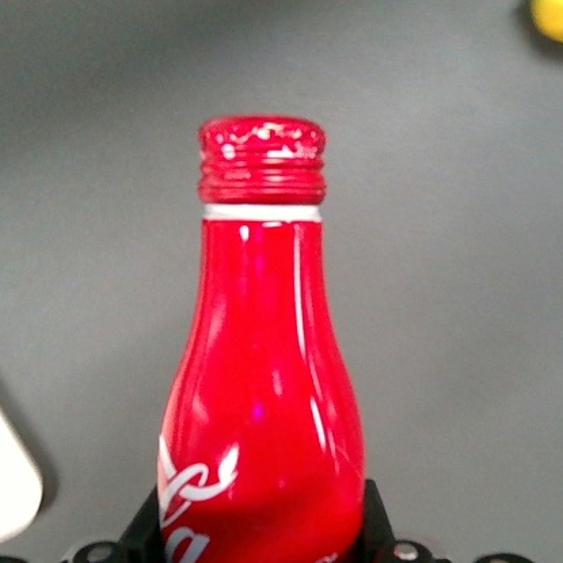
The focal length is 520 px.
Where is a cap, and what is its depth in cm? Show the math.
Location: (261, 159)
Edge pixels: (201, 158), (322, 160)
Apparent size = sqrt((322 - 201)**2 + (160 - 158)**2) = 121 px
Real size ~ 2.4 cm
Distance from the camera = focal length * real size / apparent size = 520 * 2.4 / 121 = 10.3 cm
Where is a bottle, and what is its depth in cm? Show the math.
Location: (261, 464)
Edge pixels: (174, 383), (349, 383)
Apparent size = 349 - 174 = 175 px
Real size ~ 3.8 cm
Distance from the camera = focal length * real size / apparent size = 520 * 3.8 / 175 = 11.3 cm
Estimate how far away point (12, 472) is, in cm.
37.7
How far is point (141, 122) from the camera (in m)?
0.35
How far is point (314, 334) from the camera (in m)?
0.11
